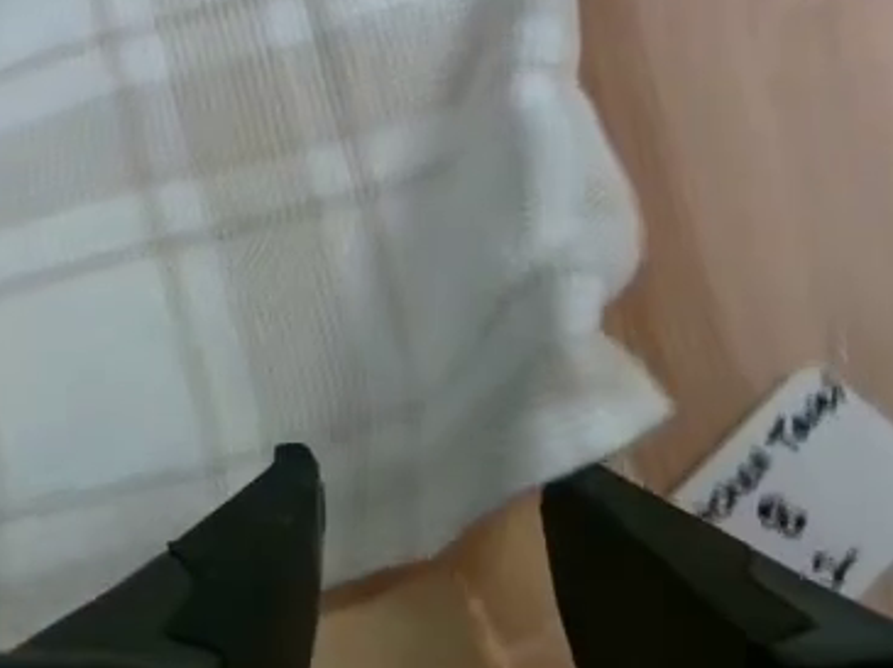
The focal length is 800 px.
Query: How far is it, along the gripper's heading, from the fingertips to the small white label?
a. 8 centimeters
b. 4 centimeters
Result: b. 4 centimeters
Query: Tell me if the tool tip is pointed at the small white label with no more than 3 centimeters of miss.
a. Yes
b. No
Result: b. No
